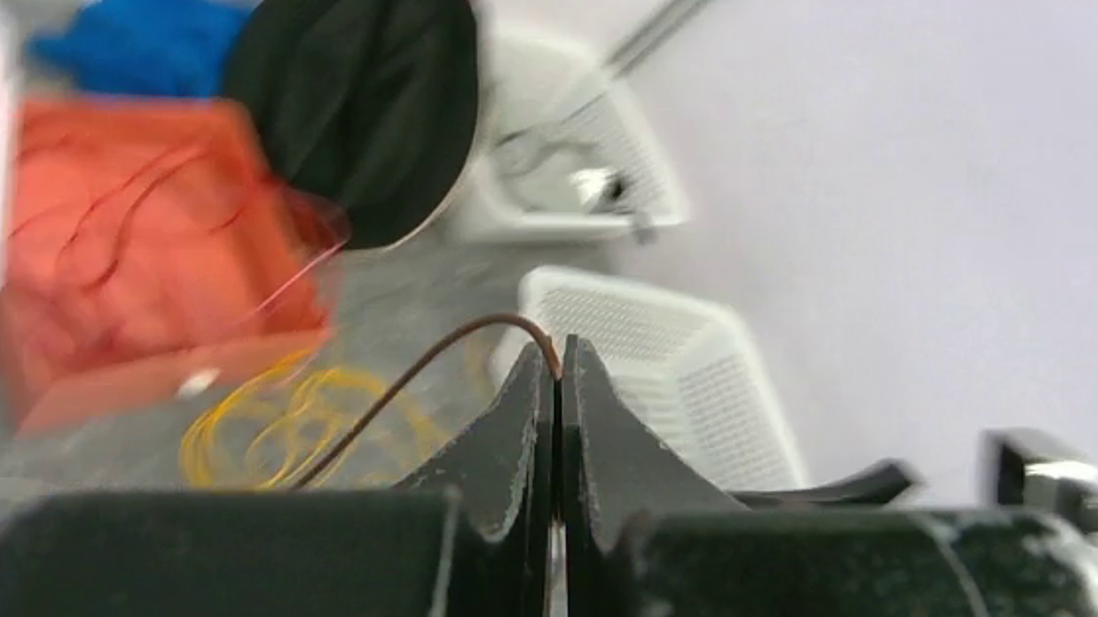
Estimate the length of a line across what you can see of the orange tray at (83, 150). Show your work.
Real span ≈ 20.4 cm
Opposite edges: (100, 105), (175, 394)
Span in the image = sqrt((175 - 100)^2 + (394 - 105)^2) = 299 px
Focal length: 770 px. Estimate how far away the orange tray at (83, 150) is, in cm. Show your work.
Distance from the camera = focal length * real span / span in the image = 770 * 20.4 / 299 = 52.5 cm
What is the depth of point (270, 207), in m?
0.566
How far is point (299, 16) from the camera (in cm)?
65.6
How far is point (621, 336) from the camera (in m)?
0.823
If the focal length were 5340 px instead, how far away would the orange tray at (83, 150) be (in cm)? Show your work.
Distance from the camera = focal length * real span / span in the image = 5340 * 20.4 / 299 = 364.3 cm
